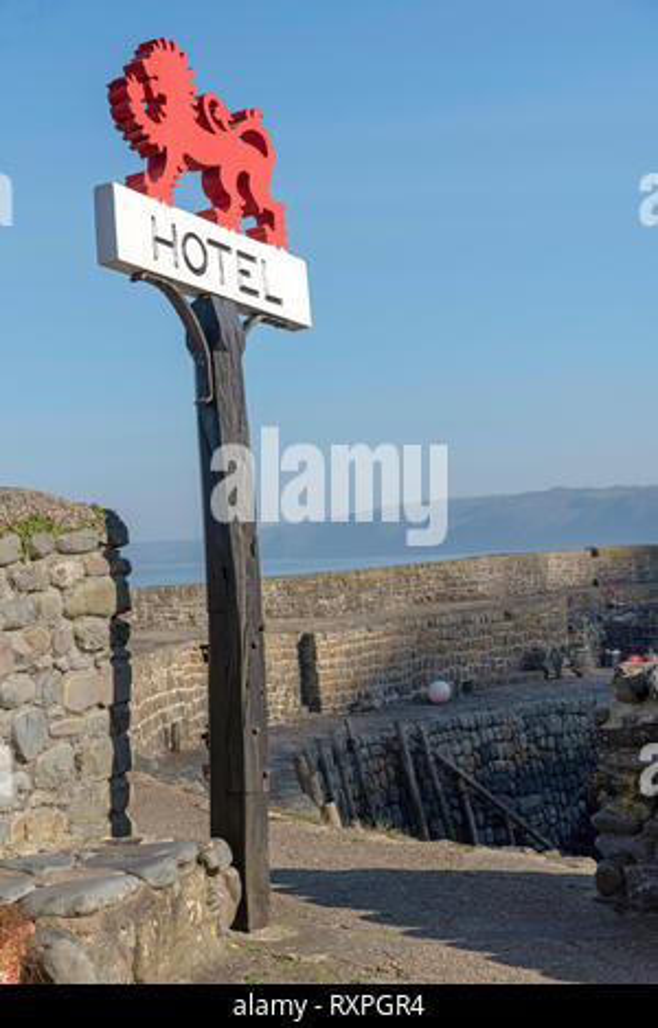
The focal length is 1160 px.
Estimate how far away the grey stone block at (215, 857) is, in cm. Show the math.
Opposite edges: (213, 838), (213, 876)
True size ≈ 19.7 cm
Apparent size = 876 - 838 = 38 px
Depth = focal length · true size / apparent size = 1160 · 19.7 / 38 = 601.4 cm
